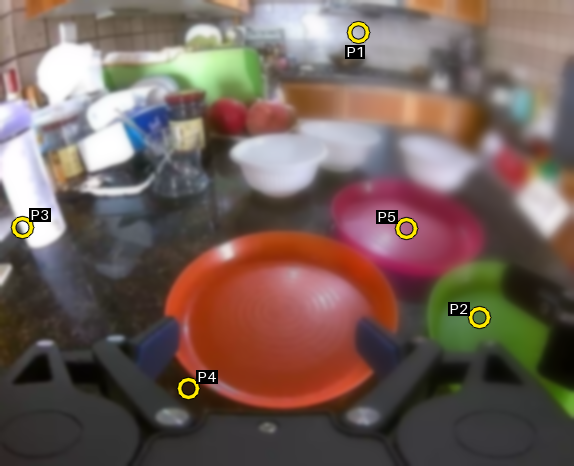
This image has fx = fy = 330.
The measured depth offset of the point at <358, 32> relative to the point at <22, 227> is 2273 mm.
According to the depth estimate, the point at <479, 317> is 251 mm from the camera.
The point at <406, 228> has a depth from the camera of 370 mm.
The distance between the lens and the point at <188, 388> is 201 mm.
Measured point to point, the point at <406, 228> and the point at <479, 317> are 148 mm apart.
